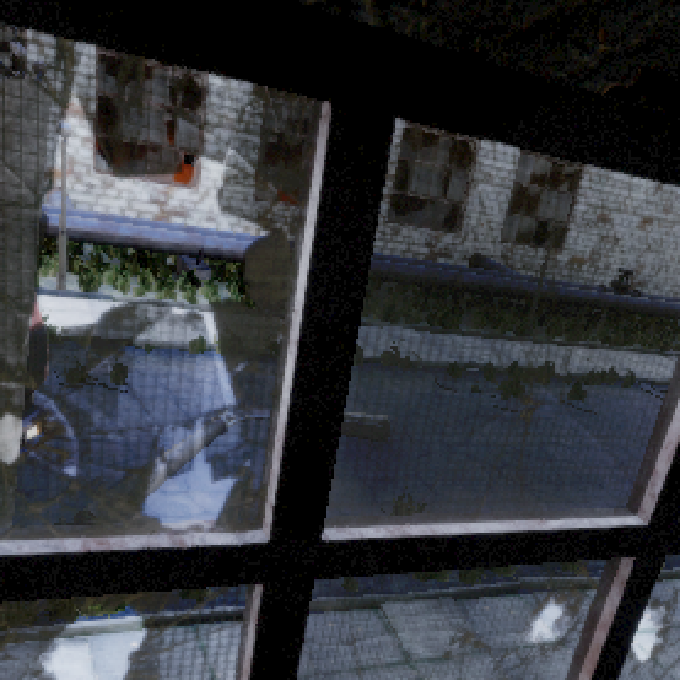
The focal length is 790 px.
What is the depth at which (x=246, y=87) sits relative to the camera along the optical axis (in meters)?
25.0

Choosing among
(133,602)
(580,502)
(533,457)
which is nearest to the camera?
(133,602)

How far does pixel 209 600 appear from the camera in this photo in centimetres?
833

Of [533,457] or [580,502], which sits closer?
[580,502]

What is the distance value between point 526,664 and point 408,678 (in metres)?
1.43

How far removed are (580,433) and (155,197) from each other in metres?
14.9

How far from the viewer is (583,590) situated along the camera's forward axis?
964 cm

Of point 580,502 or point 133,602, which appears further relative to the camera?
point 580,502

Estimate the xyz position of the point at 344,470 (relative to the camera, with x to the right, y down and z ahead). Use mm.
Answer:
(117, 2064, 12126)

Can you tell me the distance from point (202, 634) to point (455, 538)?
625cm

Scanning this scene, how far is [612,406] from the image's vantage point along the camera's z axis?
59.5 ft

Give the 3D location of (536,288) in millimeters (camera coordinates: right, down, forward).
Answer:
(6324, -1518, 25010)

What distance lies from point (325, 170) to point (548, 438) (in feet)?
46.6

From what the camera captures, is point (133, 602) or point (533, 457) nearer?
point (133, 602)

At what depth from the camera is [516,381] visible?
1728 cm

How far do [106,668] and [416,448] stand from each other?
7.37 meters

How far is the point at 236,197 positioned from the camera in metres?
25.8

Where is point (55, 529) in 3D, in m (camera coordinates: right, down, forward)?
(-0.67, 0.47, 1.94)

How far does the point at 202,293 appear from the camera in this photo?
20944 mm

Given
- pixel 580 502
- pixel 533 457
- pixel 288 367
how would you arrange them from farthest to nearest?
pixel 533 457 → pixel 580 502 → pixel 288 367

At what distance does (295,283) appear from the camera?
191cm

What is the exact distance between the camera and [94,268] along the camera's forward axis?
814 inches

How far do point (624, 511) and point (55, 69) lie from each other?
77.0ft
